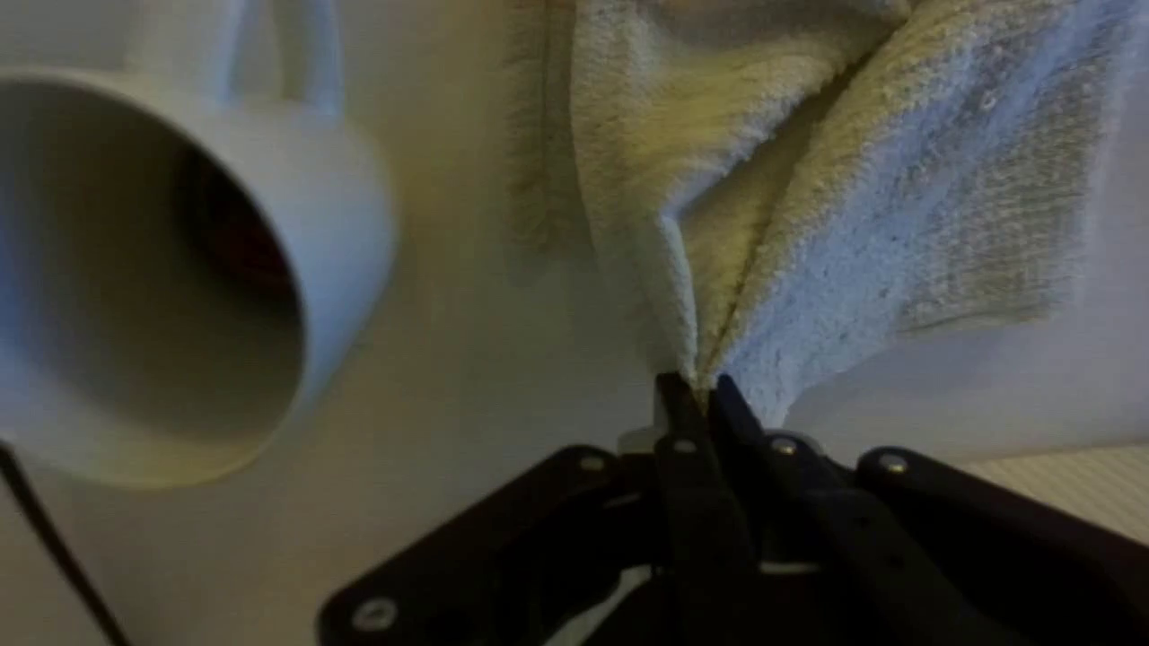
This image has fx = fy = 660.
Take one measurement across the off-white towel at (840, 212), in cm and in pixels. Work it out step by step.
Physical size ≈ 16.1 cm
Edge pixels: (519, 212), (1086, 212)
Size in the image = 1086 − 519 = 567 px
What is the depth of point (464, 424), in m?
0.25
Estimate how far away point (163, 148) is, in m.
0.18
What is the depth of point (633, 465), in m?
0.13
